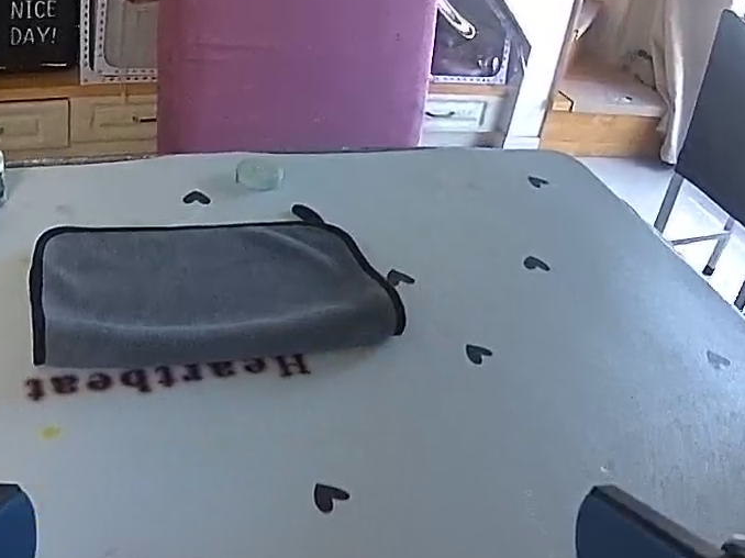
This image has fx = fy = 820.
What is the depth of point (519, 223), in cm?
87.8
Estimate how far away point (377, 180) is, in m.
0.909
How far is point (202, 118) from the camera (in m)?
2.055
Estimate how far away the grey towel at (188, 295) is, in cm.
67.1
